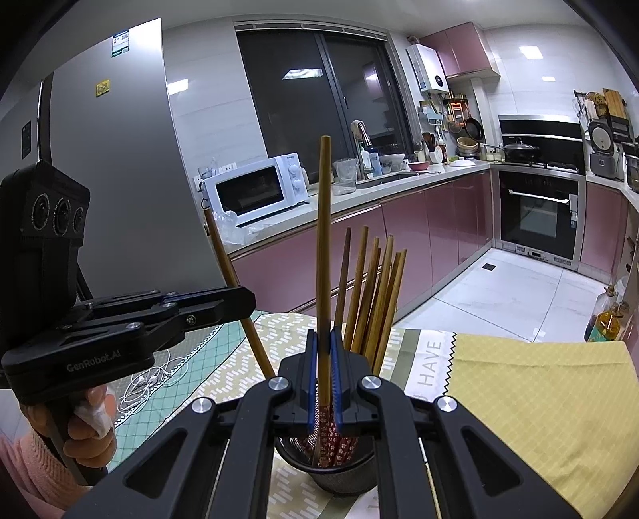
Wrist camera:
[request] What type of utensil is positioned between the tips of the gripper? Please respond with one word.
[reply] Chopstick
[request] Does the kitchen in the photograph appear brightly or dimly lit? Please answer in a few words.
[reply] It appears brightly lit.
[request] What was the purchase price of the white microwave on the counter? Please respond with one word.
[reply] Unknown
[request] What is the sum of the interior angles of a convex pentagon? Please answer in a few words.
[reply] 540 degrees
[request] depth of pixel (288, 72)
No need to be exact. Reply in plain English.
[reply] The photo places pixel (288, 72) at a depth of 125 cm.
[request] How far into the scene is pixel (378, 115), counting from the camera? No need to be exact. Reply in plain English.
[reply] The camera depth at pixel (378, 115) is 174 cm.
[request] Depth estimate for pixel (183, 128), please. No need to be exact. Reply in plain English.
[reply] Seen from the camera, pixel (183, 128) lies at a depth of 102 cm.
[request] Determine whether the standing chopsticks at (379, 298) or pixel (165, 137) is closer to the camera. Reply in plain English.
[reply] Between the standing chopsticks at (379, 298) and pixel (165, 137), the one that comes first in depth is the standing chopsticks at (379, 298).
